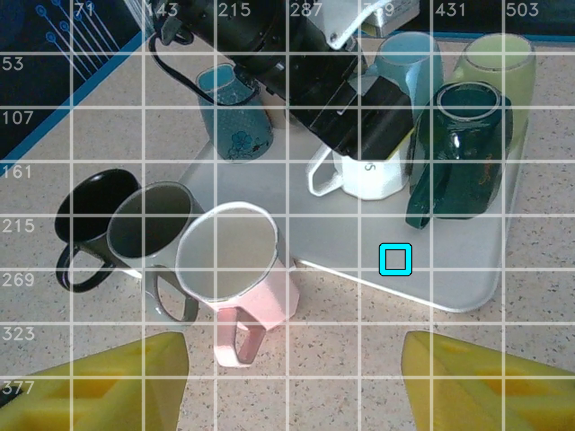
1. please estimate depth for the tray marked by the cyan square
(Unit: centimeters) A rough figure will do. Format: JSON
{"value_cm": 34}
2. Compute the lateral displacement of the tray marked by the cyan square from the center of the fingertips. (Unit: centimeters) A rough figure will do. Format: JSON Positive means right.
{"right_cm": 10}
